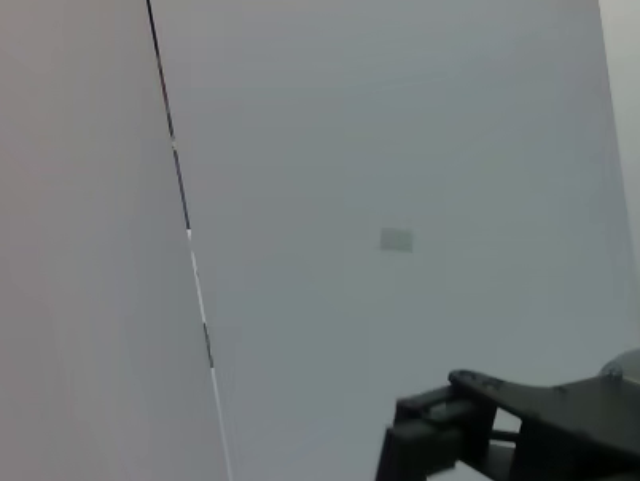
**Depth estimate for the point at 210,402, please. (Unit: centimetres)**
It's 92.4 cm away.

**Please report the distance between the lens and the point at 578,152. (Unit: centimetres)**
About 81.6 cm from the camera.

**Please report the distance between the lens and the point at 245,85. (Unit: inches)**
Approximately 35.0 in.

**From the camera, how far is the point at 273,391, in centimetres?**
It's 91.9 cm away.

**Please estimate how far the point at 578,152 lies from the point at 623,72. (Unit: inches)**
Around 32.2 in, point to point.

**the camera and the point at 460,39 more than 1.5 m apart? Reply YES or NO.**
NO.

